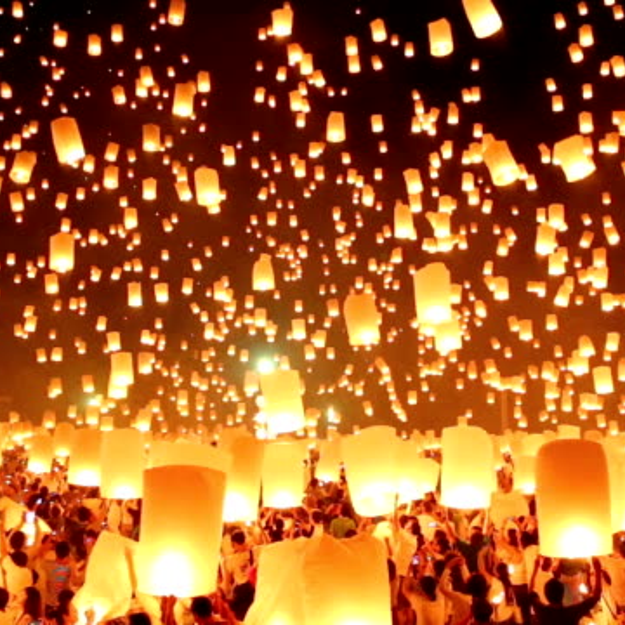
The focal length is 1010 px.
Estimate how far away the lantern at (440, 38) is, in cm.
989.8
